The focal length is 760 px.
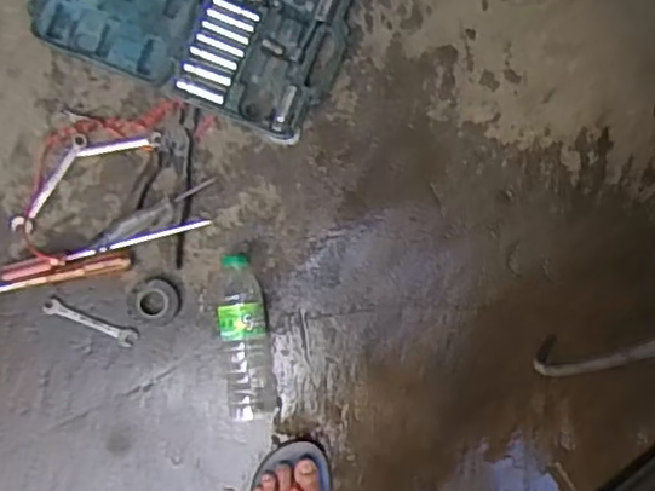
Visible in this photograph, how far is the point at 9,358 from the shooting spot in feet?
3.525

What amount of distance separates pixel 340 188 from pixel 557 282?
1.114 feet

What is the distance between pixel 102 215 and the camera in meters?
1.092

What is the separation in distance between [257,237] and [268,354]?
0.161 meters

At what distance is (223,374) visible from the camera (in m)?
1.063

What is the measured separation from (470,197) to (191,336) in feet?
1.402

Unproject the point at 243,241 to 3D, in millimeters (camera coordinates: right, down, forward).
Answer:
(-108, -5, 1079)

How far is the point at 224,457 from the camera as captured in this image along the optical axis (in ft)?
3.452

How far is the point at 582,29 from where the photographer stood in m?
1.084

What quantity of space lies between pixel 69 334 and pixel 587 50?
82.1 centimetres

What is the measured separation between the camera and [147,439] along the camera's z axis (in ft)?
3.502

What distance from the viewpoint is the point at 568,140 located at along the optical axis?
1.075m

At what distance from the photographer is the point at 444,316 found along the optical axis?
1.069 meters

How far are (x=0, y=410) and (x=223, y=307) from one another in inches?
12.42

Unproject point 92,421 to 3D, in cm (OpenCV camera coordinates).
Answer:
(-30.1, 23.3, 106.9)

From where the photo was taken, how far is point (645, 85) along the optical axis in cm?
106.1

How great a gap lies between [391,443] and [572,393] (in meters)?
0.270

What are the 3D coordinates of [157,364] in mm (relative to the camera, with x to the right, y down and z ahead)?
(-219, 160, 1072)
